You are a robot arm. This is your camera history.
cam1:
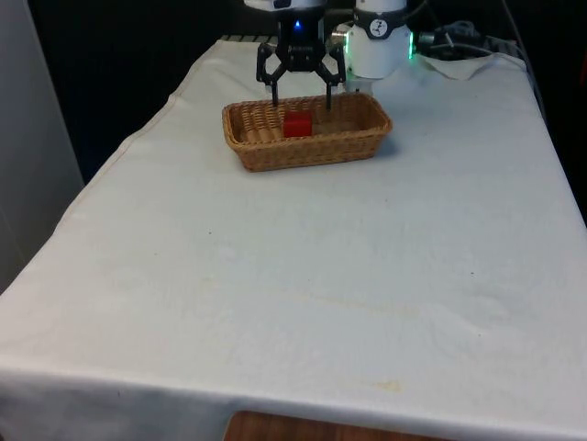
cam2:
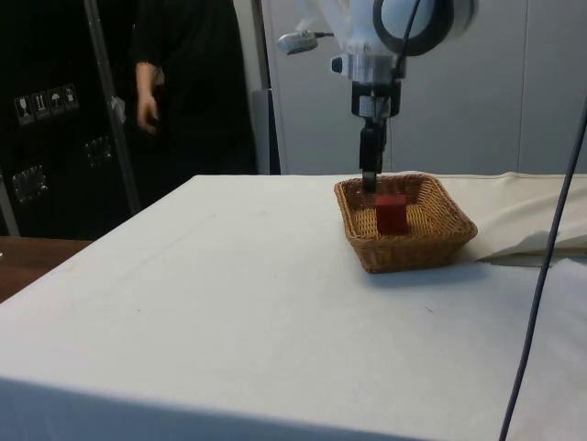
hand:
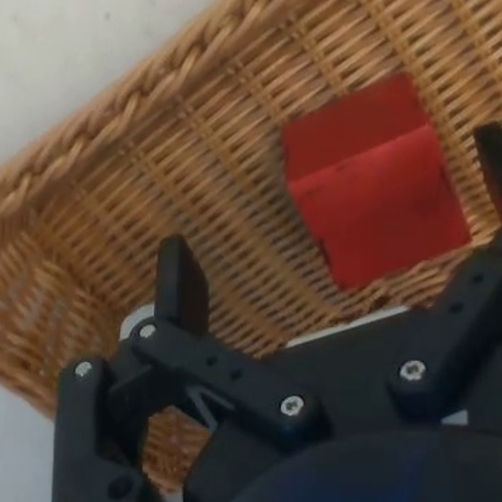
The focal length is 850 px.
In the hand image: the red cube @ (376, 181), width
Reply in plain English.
About 5.0 cm, judging by the image.
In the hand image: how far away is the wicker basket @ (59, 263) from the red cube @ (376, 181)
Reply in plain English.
14.7 cm
